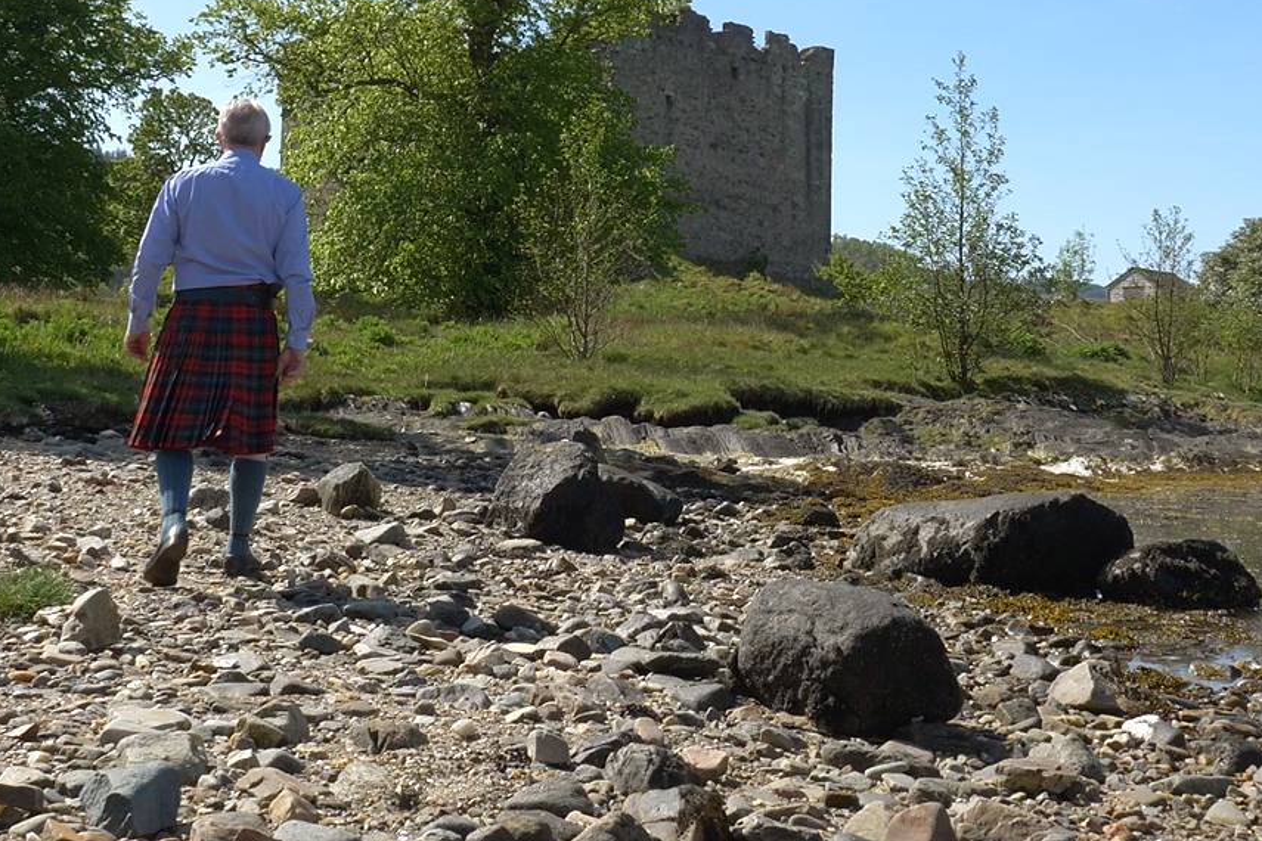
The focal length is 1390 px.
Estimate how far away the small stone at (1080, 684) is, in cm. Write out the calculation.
Endpoints: (1048, 698), (1118, 698)
Real size ≈ 31.7 cm
Size in pixels = 1118 - 1048 = 70 px
Distance = focal length · real size / size in pixels = 1390 · 31.7 / 70 = 629.5 cm
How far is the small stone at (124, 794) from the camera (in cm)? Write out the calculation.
Endpoints: (80, 798), (179, 798)
Real size ≈ 26.8 cm
Size in pixels = 179 - 80 = 99 px
Distance = focal length · real size / size in pixels = 1390 · 26.8 / 99 = 376.3 cm
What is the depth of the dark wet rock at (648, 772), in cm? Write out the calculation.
Endpoints: (607, 776), (689, 765)
Real size ≈ 26.3 cm
Size in pixels = √((689 - 607)² + (776 - 765)²) = 83 px
Distance = focal length · real size / size in pixels = 1390 · 26.3 / 83 = 440.4 cm
